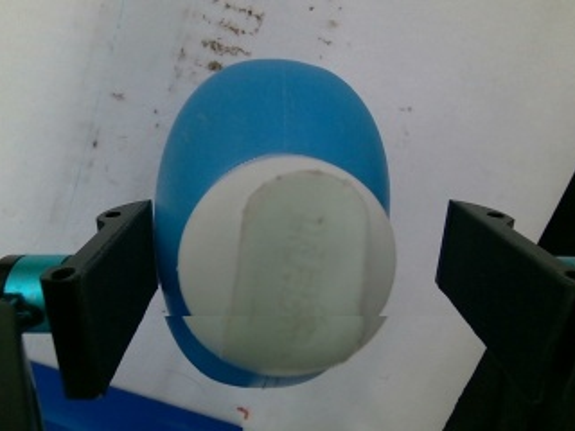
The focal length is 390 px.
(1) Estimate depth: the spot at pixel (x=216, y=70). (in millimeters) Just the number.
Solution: 229
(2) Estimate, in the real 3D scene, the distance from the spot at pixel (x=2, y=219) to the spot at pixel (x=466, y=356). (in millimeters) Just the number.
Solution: 325
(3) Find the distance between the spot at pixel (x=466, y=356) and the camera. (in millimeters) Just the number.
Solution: 285
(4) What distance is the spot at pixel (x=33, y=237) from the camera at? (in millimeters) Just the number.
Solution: 236
